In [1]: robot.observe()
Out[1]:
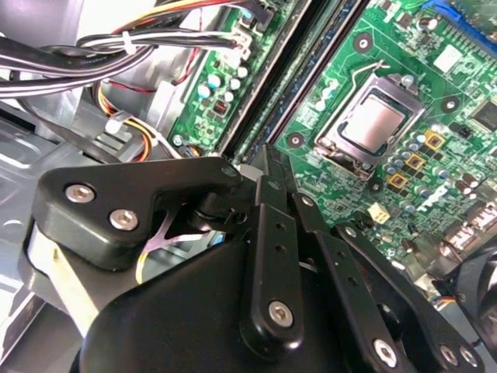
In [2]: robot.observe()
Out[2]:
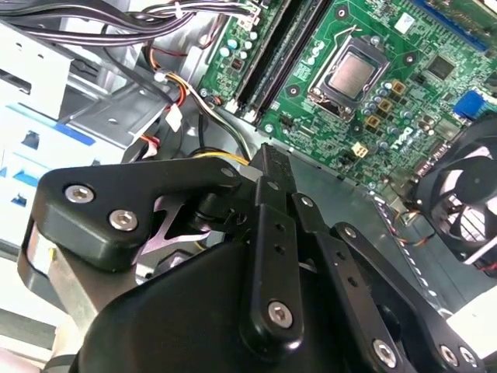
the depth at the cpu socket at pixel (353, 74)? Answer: Close to 0.276 m.
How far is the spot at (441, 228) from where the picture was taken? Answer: About 0.242 m from the camera.
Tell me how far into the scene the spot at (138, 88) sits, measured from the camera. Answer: It's about 0.233 m away.
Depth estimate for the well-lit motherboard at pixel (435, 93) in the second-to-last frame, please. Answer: Around 0.201 m.
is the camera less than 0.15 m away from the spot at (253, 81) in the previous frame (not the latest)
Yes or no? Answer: no
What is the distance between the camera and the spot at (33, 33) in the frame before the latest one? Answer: Close to 0.210 m.
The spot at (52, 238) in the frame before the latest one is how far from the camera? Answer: Its depth is about 0.073 m.
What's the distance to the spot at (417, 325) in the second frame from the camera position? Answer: Depth: 0.089 m.
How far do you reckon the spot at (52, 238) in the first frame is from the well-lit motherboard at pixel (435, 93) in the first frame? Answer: It's about 0.226 m.
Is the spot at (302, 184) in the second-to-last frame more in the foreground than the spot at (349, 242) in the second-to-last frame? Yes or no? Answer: no
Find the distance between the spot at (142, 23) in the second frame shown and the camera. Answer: Its depth is about 0.212 m.
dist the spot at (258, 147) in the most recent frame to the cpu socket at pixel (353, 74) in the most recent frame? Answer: Around 0.117 m.
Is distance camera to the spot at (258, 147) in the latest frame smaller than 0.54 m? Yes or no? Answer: yes
